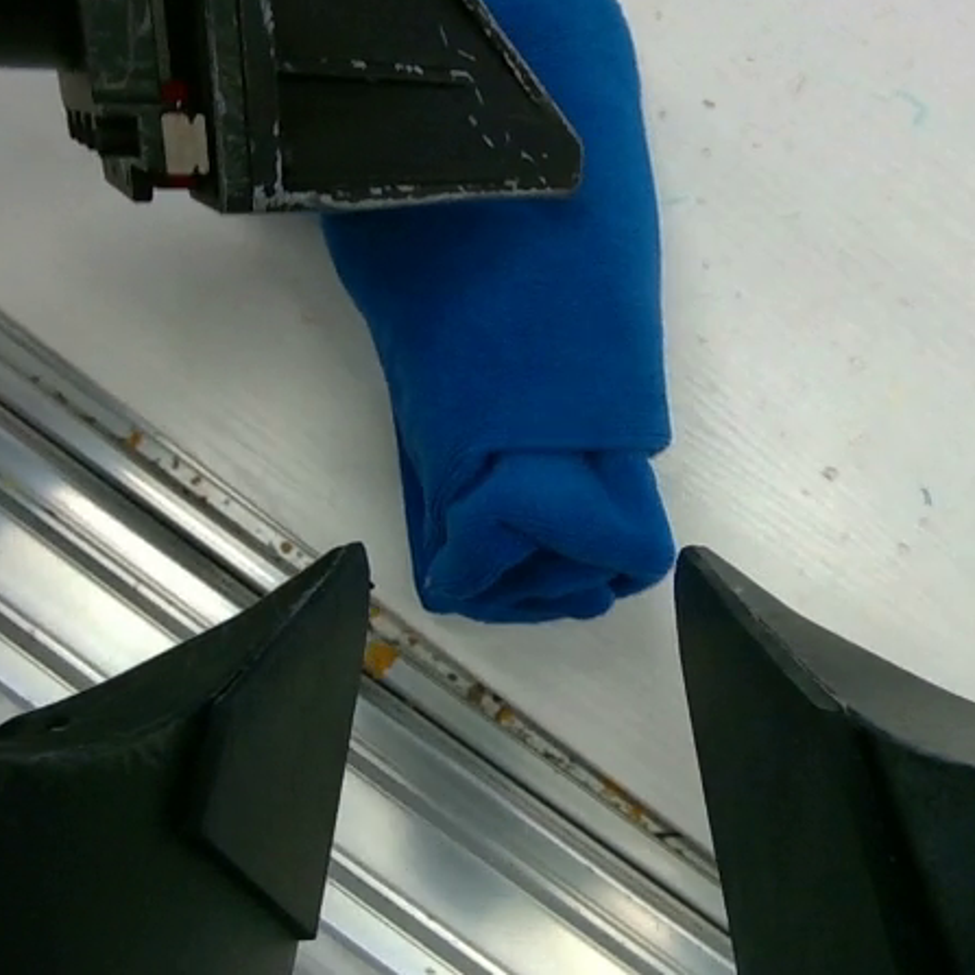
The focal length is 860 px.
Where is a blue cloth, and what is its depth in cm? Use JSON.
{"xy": [513, 310], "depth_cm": 20.0}
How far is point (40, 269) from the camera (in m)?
0.26
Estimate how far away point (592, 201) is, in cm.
21.3
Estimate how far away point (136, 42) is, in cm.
13.3
